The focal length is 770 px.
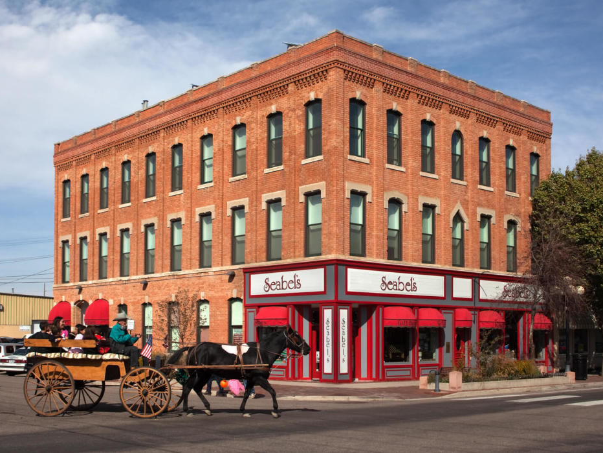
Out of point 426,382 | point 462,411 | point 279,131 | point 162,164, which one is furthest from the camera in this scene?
point 162,164

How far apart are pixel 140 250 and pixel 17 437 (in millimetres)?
28375

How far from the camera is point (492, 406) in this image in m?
20.9

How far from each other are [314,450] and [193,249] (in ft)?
87.9

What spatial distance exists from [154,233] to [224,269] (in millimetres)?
7041

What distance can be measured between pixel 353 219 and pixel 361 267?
2.10 m

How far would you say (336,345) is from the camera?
99.6 ft

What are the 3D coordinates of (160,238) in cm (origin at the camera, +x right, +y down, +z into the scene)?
(-739, 61, 4081)

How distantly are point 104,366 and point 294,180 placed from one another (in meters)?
16.8

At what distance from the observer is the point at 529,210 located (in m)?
40.6

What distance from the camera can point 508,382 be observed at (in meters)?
29.1

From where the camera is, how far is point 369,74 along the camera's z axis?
32.6 m

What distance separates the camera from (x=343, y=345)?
30.6 metres

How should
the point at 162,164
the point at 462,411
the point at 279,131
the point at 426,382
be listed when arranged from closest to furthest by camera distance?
1. the point at 462,411
2. the point at 426,382
3. the point at 279,131
4. the point at 162,164

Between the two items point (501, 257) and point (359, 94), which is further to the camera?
point (501, 257)

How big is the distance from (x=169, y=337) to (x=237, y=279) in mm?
6407

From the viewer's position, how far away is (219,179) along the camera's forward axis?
122ft

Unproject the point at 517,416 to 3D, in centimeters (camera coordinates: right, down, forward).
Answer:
(496, 435, 1762)

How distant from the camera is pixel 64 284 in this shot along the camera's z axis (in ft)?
161

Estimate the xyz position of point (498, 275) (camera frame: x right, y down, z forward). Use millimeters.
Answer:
(9658, 2379, 37719)

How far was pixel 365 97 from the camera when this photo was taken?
3243cm

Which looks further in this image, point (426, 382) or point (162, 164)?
point (162, 164)

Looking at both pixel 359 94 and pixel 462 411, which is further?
pixel 359 94
